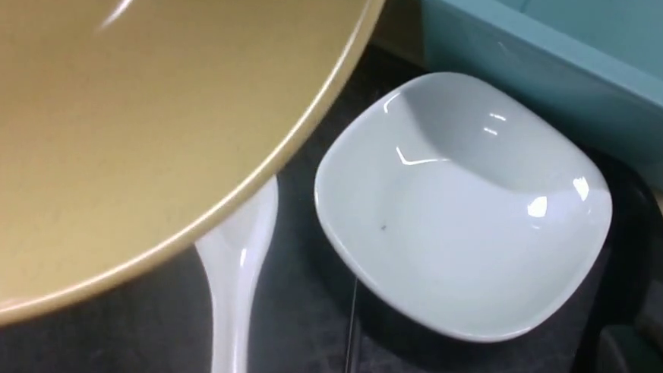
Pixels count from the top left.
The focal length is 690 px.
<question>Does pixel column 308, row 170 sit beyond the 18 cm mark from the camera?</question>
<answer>Yep.</answer>
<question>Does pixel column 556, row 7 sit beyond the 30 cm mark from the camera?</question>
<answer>Yep.</answer>
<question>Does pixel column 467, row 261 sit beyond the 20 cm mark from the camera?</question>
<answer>Yep.</answer>
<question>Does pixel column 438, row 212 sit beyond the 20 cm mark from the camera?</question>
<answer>Yep.</answer>
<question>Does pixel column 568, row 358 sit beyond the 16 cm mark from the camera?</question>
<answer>Yep.</answer>
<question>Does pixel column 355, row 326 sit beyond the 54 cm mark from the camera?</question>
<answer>Nope.</answer>
